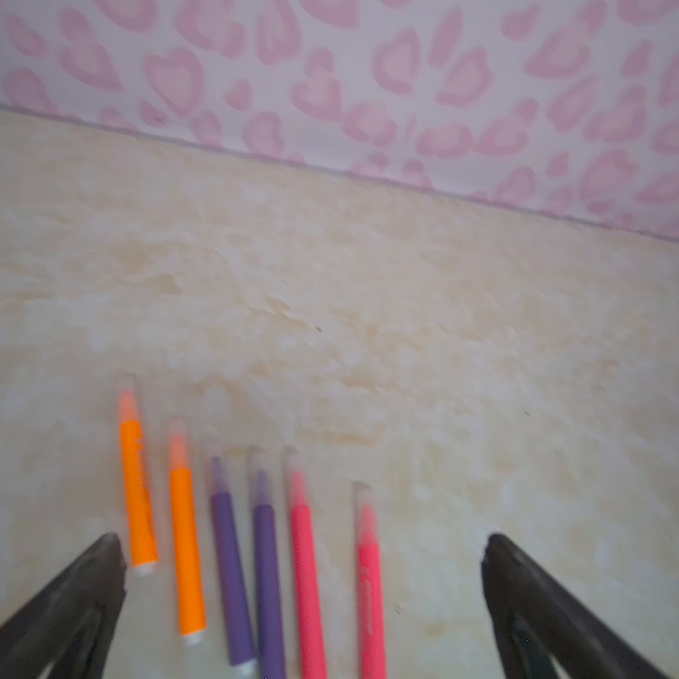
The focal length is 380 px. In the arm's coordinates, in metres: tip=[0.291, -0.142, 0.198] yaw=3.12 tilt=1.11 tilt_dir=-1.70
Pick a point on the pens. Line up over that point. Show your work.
Pens: pixel (230, 564)
Where the gripper would land: (242, 600)
Error right in the image ≈ -0.009 m
Error up in the image ≈ 0.018 m
Image right, in the arm's axes = (cos(yaw), sin(yaw)) = (cos(3.12), sin(3.12)) = (-1.000, 0.022)
Image up, in the arm's axes = (-sin(yaw), cos(yaw)) = (-0.022, -1.000)
Move = error right · image right + error up · image up = -0.009 · (-1.000, 0.022) + 0.018 · (-0.022, -1.000) = (0.009, -0.018) m
New position = tip + move = (0.291, -0.142) + (0.009, -0.018) = (0.300, -0.160) m
Distance to move = √(0.009² + (-0.018)²) = 0.02012 m
Lined up already (within 0.02 m)? 0.02012 ≥ 0.02, so no
